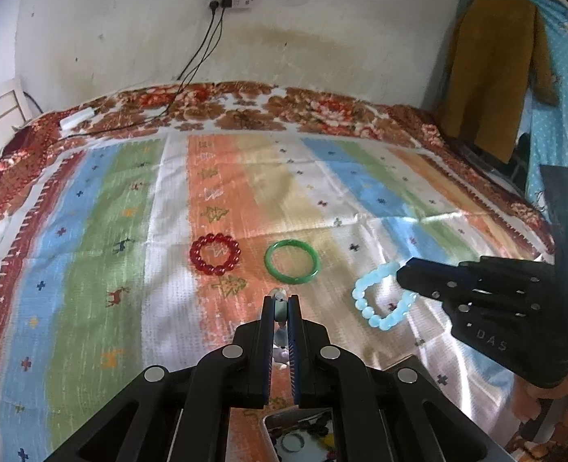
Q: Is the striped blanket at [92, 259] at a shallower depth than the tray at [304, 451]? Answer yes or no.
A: No
